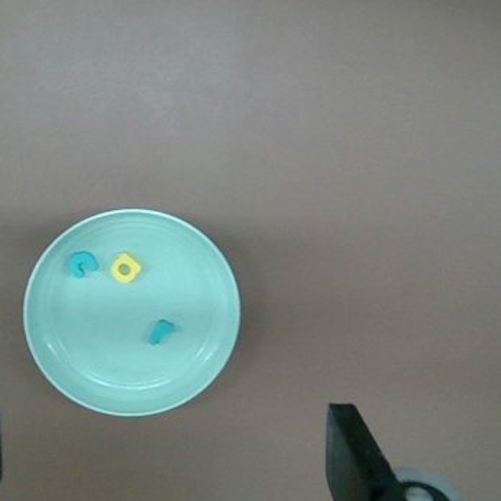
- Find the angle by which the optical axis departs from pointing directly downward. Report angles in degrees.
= 15
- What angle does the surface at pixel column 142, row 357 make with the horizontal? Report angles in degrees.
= 2
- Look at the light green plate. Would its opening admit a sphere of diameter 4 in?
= yes
